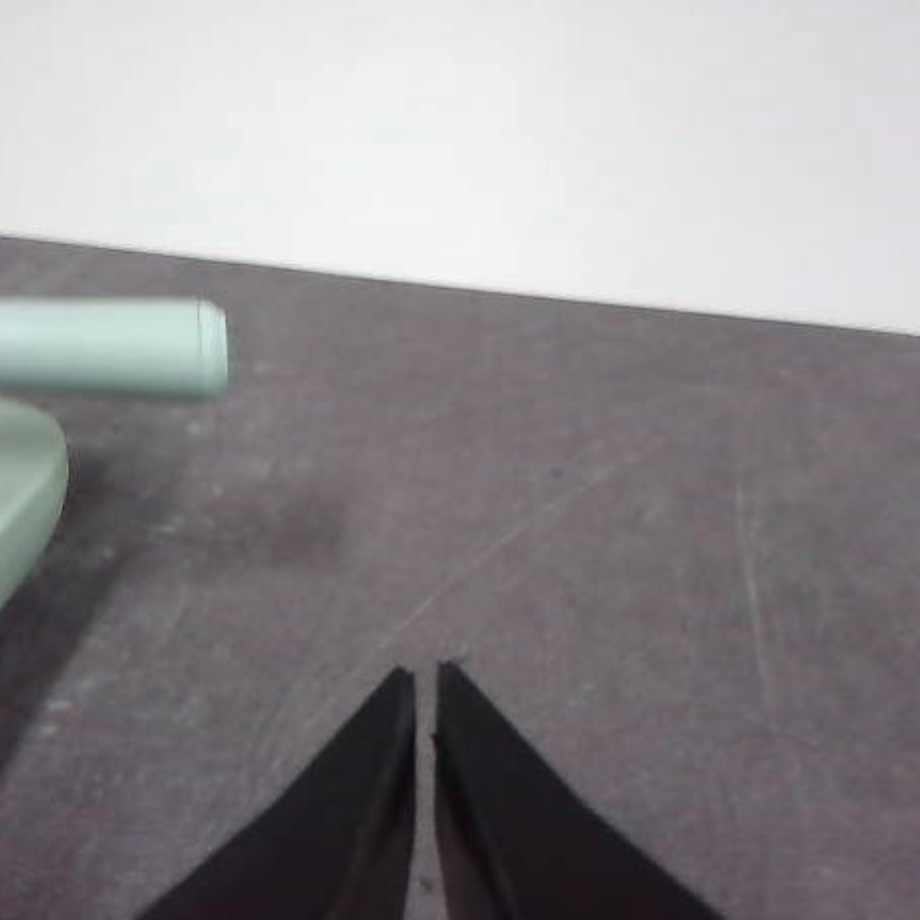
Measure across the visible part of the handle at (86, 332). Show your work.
True size ~ 2.7 cm
Edges: (86, 300), (86, 389)
Apparent size = 389 - 300 = 89 px
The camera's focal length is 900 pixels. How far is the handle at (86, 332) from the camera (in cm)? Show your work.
Depth = focal length * true size / apparent size = 900 * 2.7 / 89 = 27.3 cm
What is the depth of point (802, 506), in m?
0.470
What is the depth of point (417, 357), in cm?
59.3
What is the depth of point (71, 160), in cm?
70.1
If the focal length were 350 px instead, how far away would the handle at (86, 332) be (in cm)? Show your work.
Depth = focal length * true size / apparent size = 350 * 2.7 / 89 = 10.6 cm
